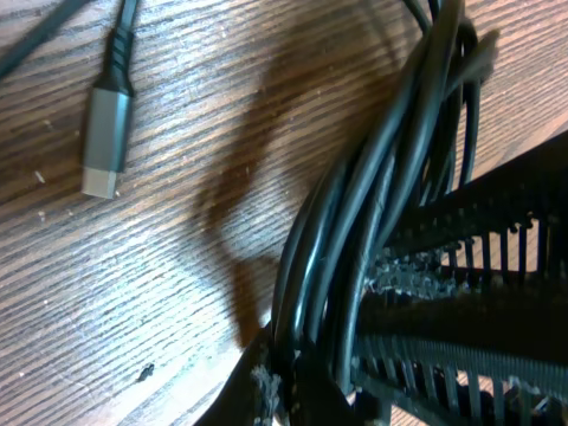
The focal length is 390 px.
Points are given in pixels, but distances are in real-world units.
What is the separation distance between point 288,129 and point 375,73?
4.1cm

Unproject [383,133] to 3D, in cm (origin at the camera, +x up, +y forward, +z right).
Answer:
(1.9, 8.9, 2.3)

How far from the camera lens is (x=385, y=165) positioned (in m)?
0.09

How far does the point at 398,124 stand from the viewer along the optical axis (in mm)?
90

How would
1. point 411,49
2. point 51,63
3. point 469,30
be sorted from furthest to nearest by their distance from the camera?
point 411,49
point 469,30
point 51,63

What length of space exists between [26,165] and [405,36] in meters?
0.13

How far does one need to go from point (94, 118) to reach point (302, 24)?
70 millimetres

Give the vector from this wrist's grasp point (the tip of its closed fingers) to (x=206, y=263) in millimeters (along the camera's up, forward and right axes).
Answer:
(16, 40, -27)

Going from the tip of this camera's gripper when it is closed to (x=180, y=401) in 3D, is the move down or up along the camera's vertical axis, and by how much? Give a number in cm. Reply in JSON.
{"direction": "down", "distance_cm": 3.9}

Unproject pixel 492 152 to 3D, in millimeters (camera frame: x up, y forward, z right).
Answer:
(30, 190, 104)

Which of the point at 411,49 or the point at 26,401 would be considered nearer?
the point at 26,401

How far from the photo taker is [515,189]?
0.10 m

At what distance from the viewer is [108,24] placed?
0.324 ft

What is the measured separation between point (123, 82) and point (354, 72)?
7.8 cm

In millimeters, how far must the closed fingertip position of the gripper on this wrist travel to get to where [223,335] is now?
60

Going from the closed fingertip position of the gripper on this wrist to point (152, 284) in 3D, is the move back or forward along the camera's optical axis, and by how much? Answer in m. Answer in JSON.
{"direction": "forward", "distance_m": 0.033}

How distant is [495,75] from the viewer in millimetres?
173

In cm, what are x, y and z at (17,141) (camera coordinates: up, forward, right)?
(1.8, 9.8, -6.8)

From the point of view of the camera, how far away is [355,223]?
0.304 ft

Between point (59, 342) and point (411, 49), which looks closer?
point (59, 342)

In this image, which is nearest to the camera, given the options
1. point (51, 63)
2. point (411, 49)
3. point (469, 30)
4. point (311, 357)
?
point (311, 357)

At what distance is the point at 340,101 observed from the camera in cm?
13.9

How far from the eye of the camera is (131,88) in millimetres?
106

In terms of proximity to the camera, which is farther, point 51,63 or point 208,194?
point 208,194

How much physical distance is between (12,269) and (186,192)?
0.171 feet

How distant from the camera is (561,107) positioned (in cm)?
20.5

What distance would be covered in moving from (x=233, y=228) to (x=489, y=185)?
0.266ft
